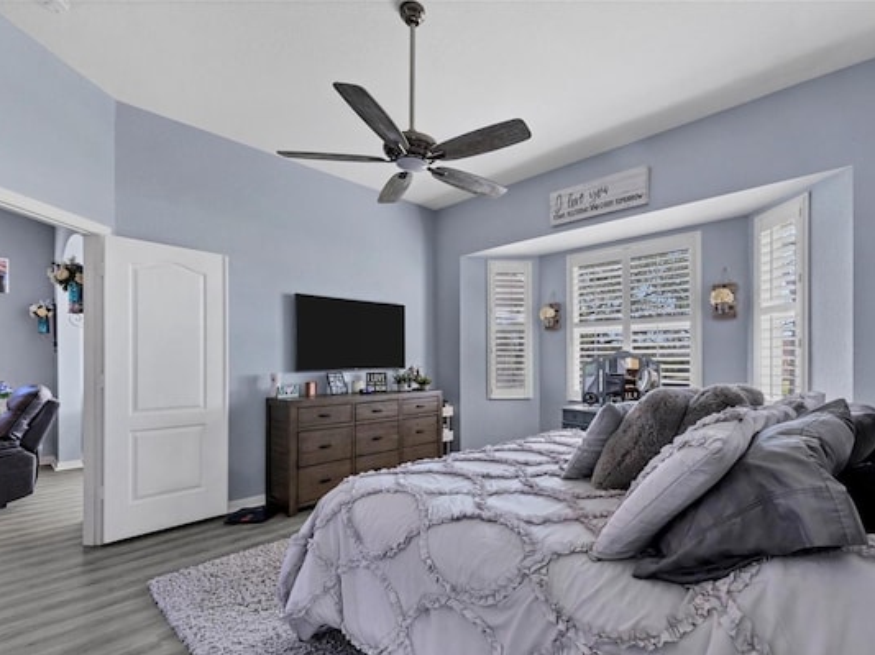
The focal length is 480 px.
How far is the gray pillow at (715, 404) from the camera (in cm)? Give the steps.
Opposite edges: (678, 427), (764, 397)
Physical size ≈ 36.0 cm
Apparent size = sqrt((764 - 678)^2 + (427 - 397)^2) = 91 px
Distance from the camera = focal length * physical size / apparent size = 480 * 36.0 / 91 = 189.9 cm
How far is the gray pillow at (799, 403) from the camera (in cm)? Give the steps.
Opposite edges: (772, 403), (825, 395)
Physical size ≈ 23.5 cm
Apparent size = sqrt((825 - 772)^2 + (403 - 395)^2) = 54 px
Distance from the camera = focal length * physical size / apparent size = 480 * 23.5 / 54 = 208.9 cm
